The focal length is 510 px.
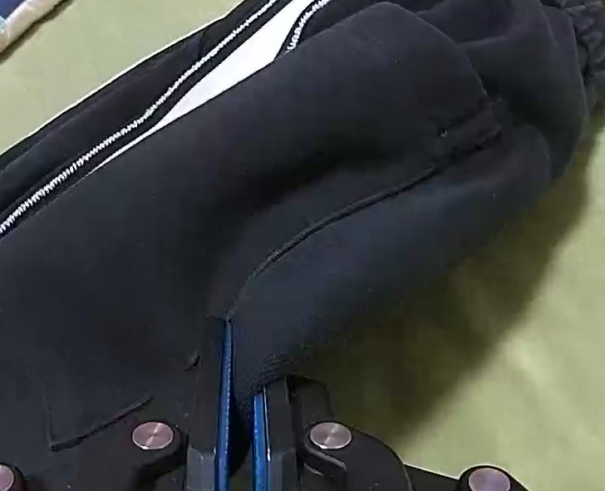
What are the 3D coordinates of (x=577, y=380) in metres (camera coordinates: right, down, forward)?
(0.093, 0.046, 0.152)

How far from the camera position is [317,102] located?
0.443 ft

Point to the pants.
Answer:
(231, 169)

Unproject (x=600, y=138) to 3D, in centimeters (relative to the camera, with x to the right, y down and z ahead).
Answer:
(13.8, -4.5, 20.3)

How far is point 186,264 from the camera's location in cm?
13.9

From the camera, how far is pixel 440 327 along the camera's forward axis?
0.180 meters

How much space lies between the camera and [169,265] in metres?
0.139

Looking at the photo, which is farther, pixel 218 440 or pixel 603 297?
pixel 603 297

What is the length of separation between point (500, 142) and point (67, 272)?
13.4 centimetres

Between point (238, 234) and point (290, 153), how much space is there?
2.6cm

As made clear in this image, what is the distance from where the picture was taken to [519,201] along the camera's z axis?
0.455 feet

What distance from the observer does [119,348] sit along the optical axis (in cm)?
14.1

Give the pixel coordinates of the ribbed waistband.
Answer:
(563, 3)

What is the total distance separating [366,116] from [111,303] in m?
0.089

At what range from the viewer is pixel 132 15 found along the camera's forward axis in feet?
1.473

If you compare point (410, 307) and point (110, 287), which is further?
point (410, 307)

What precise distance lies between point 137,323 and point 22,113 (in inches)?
14.16

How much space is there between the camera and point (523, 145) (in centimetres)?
14.5

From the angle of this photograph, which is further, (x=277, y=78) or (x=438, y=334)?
(x=438, y=334)
